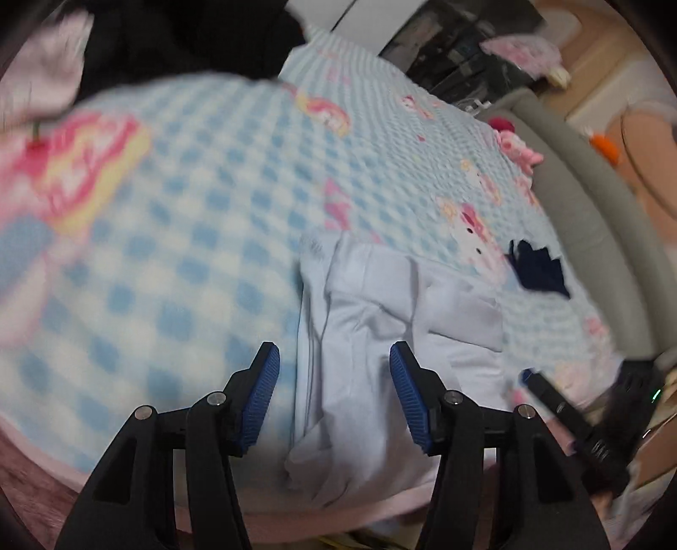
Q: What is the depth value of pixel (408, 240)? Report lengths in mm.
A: 253 mm
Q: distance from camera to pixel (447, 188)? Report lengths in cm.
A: 45.1 cm
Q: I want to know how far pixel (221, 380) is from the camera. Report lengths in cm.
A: 10.6 cm
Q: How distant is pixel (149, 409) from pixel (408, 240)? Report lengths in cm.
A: 24.8 cm
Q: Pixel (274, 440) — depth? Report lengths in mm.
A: 102 mm
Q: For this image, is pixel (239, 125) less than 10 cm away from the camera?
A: No
